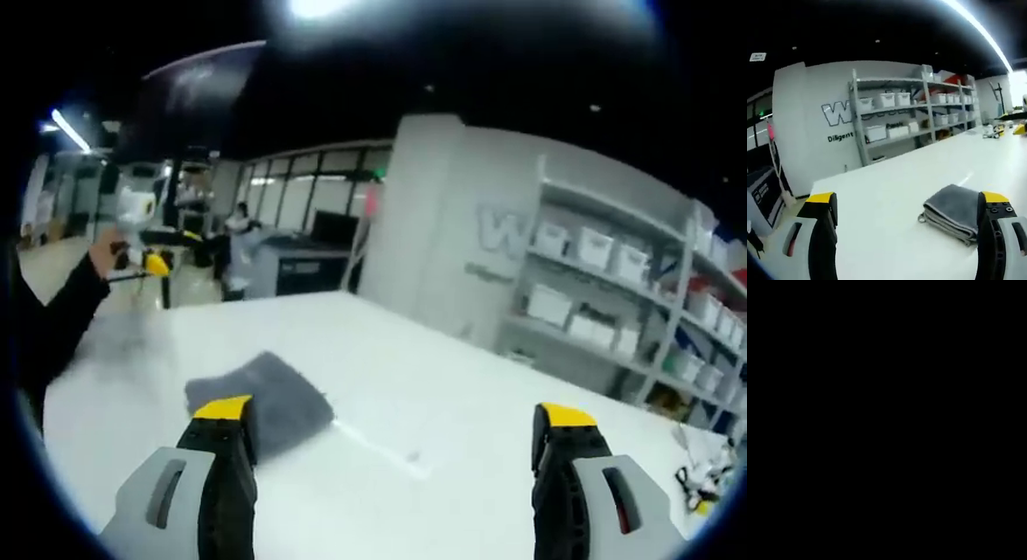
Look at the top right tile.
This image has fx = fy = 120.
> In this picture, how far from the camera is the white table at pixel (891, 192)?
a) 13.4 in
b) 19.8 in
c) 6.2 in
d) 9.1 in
b
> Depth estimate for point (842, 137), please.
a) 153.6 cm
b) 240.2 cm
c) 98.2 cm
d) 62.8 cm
b
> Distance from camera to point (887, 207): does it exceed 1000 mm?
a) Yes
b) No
b
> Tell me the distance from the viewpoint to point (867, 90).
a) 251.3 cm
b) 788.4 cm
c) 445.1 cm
a
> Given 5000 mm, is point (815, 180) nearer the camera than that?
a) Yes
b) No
a
